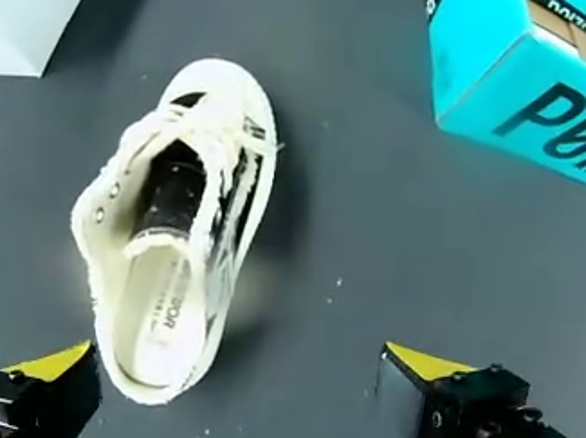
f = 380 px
| sensor-to-shoe seen at (177, 226) distance (millimeters) | 211 |
| camera depth of the teal shoebox seen at (549, 63) (millimeters) | 206 |
| pixel (127, 53) z distance from camera (millimeters) | 319 |
| more distant of pixel (502, 71) / pixel (478, 330) | pixel (478, 330) |
| farther from lens, pixel (503, 152) or pixel (467, 20) | pixel (503, 152) |
| pixel (89, 31) camera distance (millimeters) | 320 |
| sensor-to-pixel (44, 51) distance (millimeters) | 298 |
| range pixel (44, 51) to the teal shoebox seen at (549, 63) (millimeters) | 444 |
